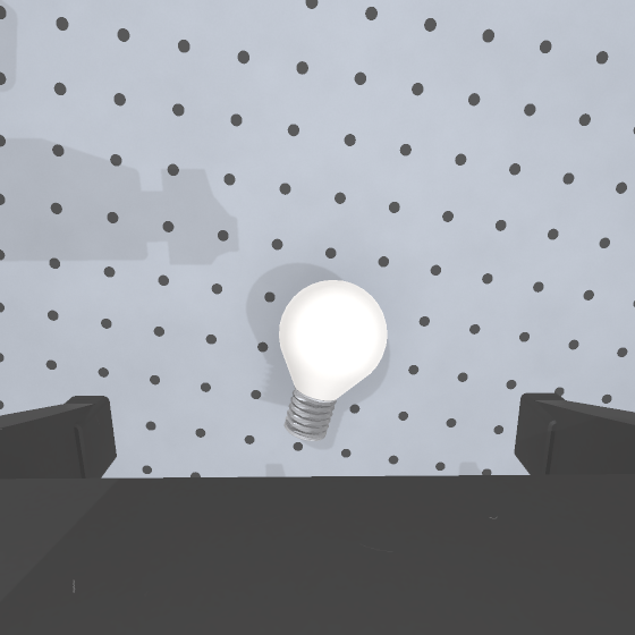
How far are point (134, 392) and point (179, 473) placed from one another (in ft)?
0.20

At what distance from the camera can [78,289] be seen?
0.917 feet

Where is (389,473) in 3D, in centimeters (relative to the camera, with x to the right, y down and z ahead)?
(4.8, 10.4, 31.2)

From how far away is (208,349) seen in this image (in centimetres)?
29.0

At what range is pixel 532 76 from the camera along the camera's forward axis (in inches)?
10.06

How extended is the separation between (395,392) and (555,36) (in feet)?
0.72

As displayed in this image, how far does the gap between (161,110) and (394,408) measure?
0.22 meters

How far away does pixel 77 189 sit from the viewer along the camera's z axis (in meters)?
0.27

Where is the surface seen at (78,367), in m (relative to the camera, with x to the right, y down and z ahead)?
(-0.149, 0.031, 0.291)

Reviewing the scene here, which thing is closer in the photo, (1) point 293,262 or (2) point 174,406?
(1) point 293,262

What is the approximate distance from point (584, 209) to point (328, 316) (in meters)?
0.17

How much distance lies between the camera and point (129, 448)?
0.999 feet

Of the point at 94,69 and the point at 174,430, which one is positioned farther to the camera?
the point at 174,430

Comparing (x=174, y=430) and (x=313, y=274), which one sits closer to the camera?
(x=313, y=274)

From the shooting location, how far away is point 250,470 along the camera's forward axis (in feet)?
1.02

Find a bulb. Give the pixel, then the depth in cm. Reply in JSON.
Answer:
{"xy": [328, 350], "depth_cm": 22.9}

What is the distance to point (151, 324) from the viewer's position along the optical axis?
285mm

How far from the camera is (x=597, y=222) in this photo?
0.902ft
